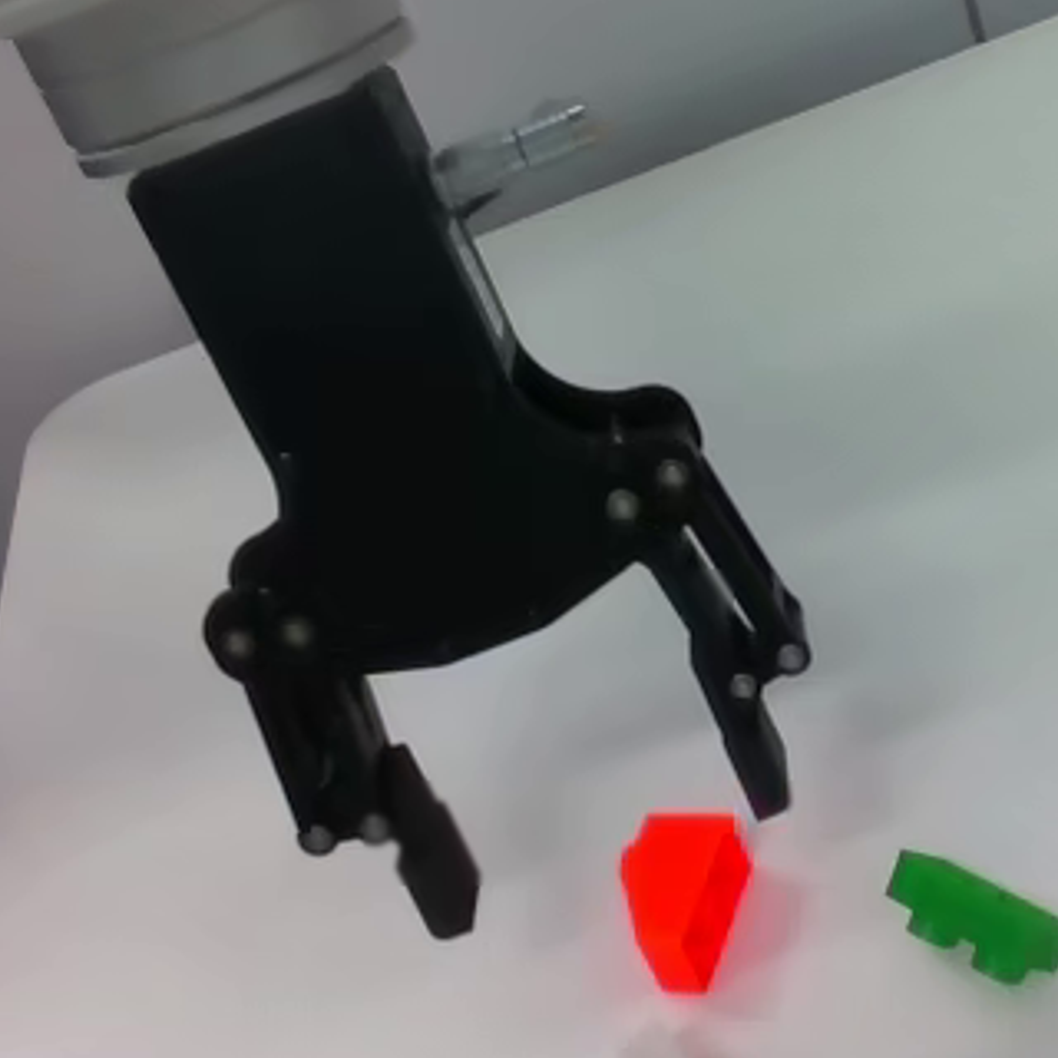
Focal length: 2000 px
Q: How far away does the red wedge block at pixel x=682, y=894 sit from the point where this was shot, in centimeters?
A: Around 38.9cm.
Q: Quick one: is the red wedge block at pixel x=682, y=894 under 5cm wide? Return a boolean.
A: True
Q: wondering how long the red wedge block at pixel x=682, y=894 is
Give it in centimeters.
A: Around 3.5cm.
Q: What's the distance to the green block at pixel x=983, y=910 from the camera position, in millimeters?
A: Around 374mm.
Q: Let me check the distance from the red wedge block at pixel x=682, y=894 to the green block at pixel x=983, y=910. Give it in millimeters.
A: Around 59mm.
